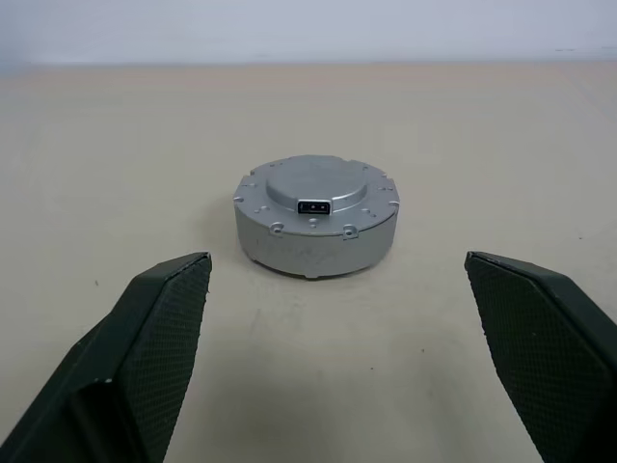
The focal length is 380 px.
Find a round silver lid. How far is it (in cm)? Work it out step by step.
Position in the image: (354, 193)
Edges: (235, 193), (398, 198)
Span in the image = sqrt((398 - 235)^2 + (198 - 193)^2) = 163 px
Real span ≈ 8.5 cm
Distance from the camera = focal length * real span / span in the image = 380 * 8.5 / 163 = 19.8 cm
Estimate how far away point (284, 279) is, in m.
0.194
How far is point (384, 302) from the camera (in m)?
0.180
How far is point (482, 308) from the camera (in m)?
0.093
